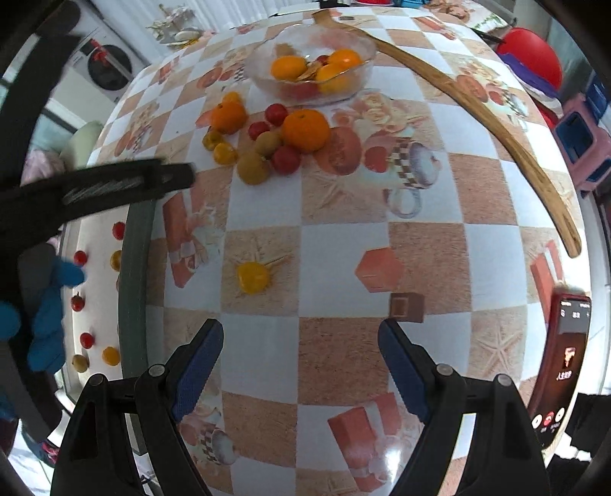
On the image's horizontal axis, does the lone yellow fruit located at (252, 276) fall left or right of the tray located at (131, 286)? right
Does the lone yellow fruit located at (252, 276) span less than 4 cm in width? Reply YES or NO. YES.
